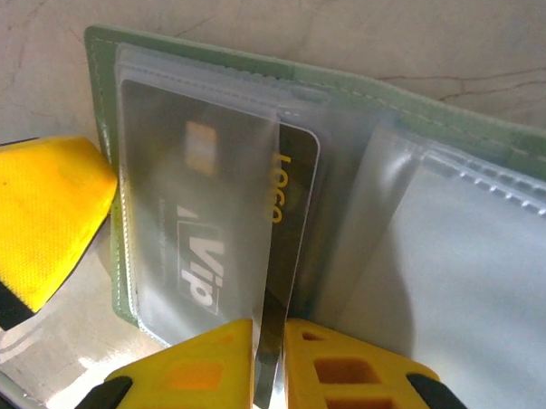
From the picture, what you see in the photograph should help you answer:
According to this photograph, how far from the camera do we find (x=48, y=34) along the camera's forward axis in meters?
0.11

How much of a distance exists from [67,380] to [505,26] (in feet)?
0.83

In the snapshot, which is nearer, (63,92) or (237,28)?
(237,28)

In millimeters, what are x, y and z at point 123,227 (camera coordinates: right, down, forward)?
(-50, 8, 118)

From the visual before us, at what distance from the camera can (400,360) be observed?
0.226ft

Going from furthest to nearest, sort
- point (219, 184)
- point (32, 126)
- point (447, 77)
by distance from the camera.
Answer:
point (32, 126) > point (219, 184) > point (447, 77)

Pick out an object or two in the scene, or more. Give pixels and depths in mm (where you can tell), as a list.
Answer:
- dark credit card [207, 214]: 90 mm
- open card holder [411, 107]: 63 mm
- clear sleeve [158, 113]

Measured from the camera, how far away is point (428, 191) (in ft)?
0.21

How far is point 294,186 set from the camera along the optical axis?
7.4 cm

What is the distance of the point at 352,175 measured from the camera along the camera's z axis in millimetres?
69

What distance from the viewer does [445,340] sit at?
0.07 m

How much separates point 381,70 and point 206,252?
0.06 metres

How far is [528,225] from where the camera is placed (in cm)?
5.8

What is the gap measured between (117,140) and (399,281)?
8.8 cm

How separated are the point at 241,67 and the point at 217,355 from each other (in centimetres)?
6.1

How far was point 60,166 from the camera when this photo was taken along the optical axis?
100mm

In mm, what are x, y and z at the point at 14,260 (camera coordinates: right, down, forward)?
(-79, 17, 105)

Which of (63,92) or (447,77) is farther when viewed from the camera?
(63,92)
